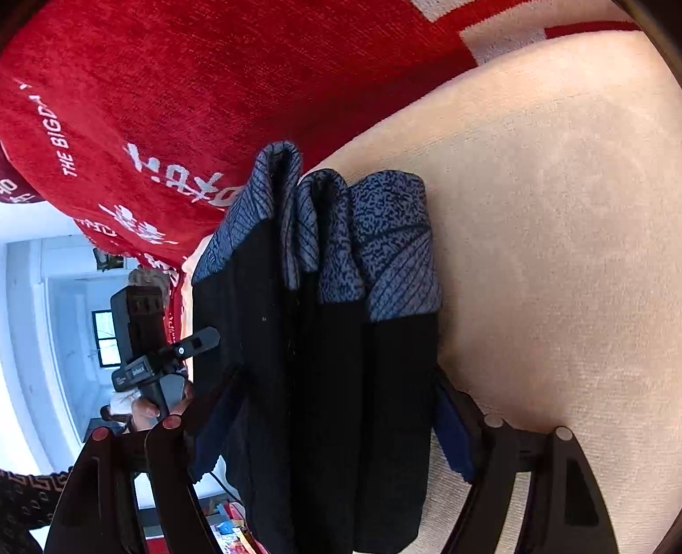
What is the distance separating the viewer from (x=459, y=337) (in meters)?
0.10

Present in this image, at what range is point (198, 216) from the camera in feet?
1.24

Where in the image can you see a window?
[106,338]

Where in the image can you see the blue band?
[382,241]

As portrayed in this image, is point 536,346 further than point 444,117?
No

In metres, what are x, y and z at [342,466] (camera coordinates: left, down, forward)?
(-0.001, 0.067, 0.081)

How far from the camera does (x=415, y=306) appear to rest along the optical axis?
8.8 centimetres

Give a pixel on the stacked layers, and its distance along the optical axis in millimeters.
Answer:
(328, 392), 87 millimeters

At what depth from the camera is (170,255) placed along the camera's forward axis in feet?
2.35

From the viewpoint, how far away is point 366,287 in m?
0.09

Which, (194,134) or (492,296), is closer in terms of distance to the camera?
(492,296)

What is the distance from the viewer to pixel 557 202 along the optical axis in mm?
71

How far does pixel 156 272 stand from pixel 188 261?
2.733 feet

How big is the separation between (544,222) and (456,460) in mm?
85

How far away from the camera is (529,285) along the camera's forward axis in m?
0.08

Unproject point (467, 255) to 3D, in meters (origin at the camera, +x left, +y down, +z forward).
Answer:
(-0.051, -0.009, 0.101)

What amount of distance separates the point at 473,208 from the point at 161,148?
0.699 ft

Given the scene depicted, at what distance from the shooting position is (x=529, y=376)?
2.98 inches

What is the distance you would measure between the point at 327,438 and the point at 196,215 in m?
0.39
